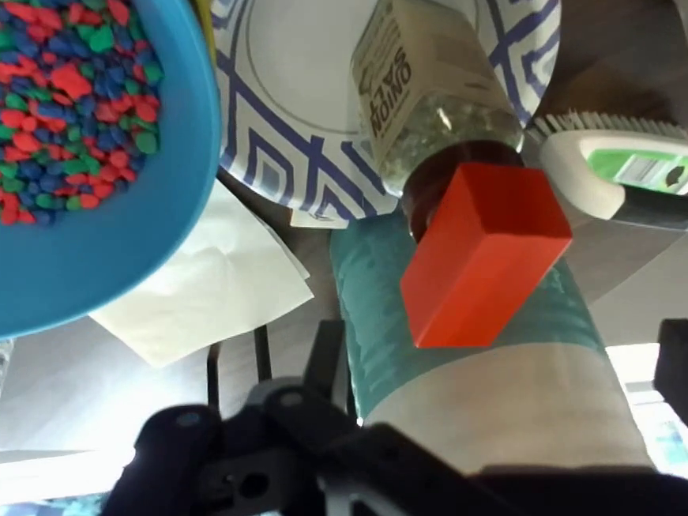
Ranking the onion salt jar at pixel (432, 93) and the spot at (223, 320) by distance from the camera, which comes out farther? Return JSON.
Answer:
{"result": "spot at (223, 320)"}
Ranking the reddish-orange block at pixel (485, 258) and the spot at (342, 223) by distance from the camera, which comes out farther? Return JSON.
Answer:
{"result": "spot at (342, 223)"}
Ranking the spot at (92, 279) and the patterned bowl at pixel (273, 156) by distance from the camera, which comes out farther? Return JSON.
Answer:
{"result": "patterned bowl at pixel (273, 156)"}
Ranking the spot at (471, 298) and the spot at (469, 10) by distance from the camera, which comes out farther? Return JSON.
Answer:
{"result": "spot at (469, 10)"}
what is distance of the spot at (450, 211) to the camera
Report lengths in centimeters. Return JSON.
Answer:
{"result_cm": 17.0}
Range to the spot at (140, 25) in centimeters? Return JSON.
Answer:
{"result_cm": 19.0}
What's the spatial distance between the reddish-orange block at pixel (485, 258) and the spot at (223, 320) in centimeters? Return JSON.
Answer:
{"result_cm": 24.1}
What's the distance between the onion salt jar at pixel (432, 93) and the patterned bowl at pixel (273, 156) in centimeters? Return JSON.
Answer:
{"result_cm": 9.6}
